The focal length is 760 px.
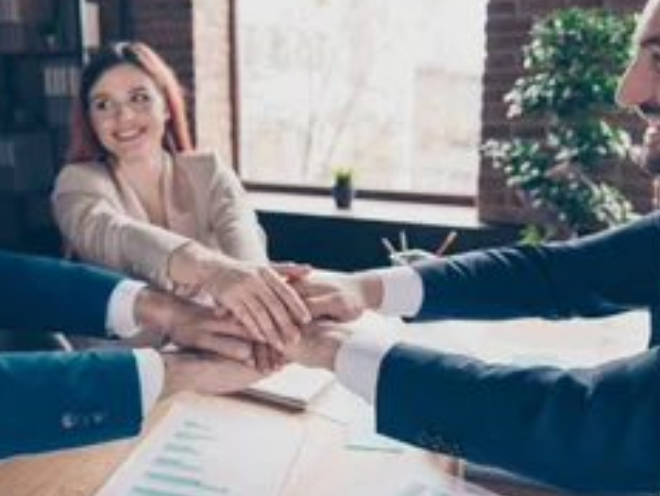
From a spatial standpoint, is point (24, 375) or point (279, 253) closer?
point (24, 375)

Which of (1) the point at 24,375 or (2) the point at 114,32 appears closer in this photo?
(1) the point at 24,375

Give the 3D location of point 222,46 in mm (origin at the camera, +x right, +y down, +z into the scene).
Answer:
(-675, -1227, 4510)

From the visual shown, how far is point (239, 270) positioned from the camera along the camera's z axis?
1.66m

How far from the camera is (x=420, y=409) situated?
1.11 meters

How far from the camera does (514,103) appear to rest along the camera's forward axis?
3.47m

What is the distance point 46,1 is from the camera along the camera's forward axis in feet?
14.3

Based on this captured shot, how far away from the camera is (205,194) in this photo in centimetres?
270

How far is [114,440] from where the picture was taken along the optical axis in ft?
3.88

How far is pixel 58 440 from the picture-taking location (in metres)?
1.08

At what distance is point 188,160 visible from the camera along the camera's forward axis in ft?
9.01

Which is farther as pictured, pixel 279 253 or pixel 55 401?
pixel 279 253

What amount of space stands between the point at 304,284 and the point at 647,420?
2.76 ft

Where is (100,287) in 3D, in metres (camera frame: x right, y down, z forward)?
(-0.52, 0.09, 1.64)

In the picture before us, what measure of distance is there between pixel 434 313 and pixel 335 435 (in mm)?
522

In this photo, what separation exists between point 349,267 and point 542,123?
46.4 inches

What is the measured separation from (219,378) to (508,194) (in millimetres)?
2583

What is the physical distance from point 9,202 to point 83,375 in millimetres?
4205

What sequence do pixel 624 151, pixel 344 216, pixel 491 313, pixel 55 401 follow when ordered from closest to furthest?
pixel 55 401, pixel 491 313, pixel 624 151, pixel 344 216

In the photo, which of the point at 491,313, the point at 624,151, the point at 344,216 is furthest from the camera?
the point at 344,216

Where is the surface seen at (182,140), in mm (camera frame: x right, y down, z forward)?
(-577, -416, 2841)

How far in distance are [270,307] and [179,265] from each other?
1.57 feet

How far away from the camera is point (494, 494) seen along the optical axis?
1.17m
